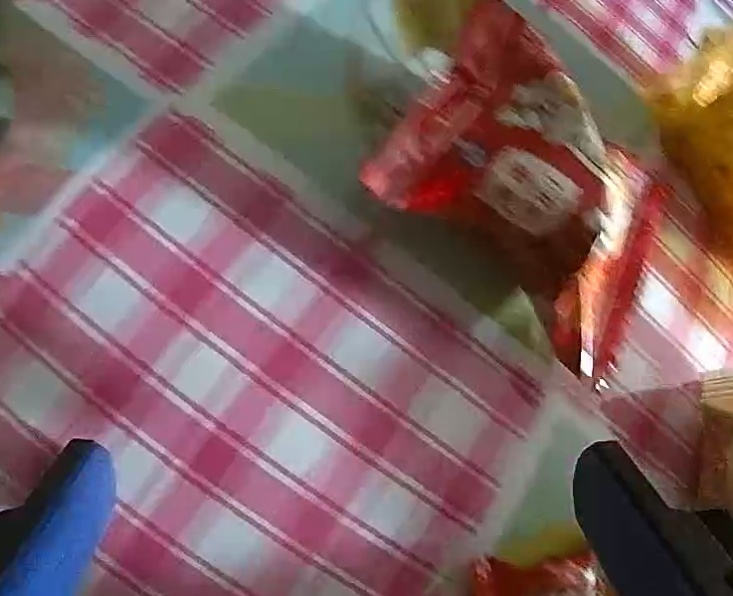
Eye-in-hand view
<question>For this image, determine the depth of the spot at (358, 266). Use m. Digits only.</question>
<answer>0.148</answer>
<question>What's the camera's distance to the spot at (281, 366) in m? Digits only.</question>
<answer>0.136</answer>
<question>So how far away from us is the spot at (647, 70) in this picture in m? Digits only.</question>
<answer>0.212</answer>
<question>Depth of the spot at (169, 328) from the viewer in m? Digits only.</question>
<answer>0.129</answer>
